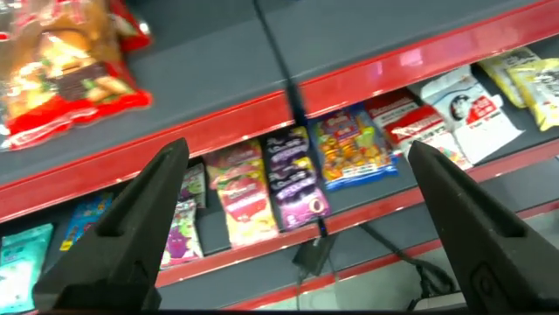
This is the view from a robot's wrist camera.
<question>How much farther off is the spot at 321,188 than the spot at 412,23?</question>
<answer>Close to 35.7 cm.</answer>
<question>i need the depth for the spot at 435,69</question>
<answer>Looks like 29.6 cm.</answer>
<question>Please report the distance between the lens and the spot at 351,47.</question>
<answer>The camera is 29.3 cm from the spot at 351,47.</answer>
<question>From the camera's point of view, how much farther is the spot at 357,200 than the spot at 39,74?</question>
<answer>By about 33.2 cm.</answer>
